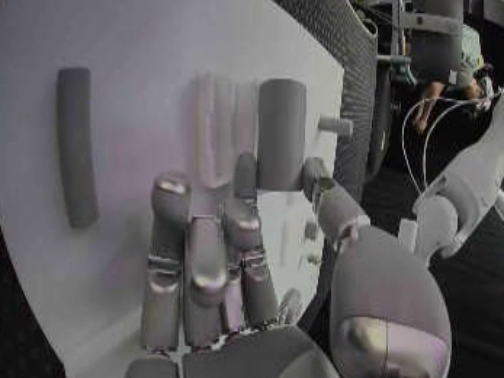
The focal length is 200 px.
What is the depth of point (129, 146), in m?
0.077
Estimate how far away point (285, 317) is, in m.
0.277
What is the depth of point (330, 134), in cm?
28.1
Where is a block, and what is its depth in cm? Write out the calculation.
Position in the image: (281, 133)
Edges: (259, 134), (304, 135)
Apparent span = √((304 - 259)² + (135 - 134)²) = 45 px
Actual span ≈ 3.1 cm
Distance from the camera = focal length · actual span / apparent span = 200 · 3.1 / 45 = 13.8 cm
